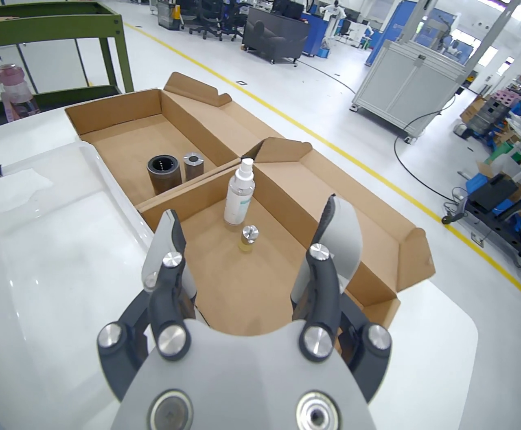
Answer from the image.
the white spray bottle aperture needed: 39 millimetres
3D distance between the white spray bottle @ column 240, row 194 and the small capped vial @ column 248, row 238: 70 millimetres
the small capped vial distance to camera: 303 millimetres
